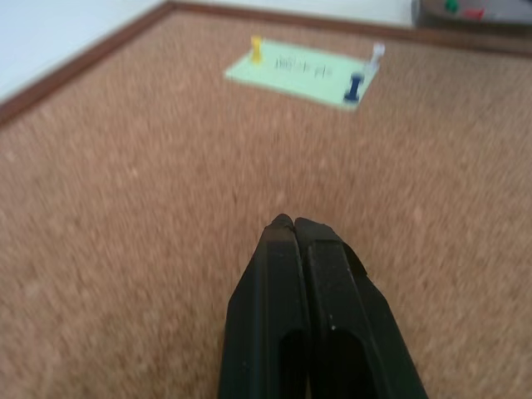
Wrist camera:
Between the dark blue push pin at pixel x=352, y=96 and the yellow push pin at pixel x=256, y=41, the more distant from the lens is the yellow push pin.
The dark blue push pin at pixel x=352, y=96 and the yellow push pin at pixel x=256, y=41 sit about 7.9 centimetres from each other.
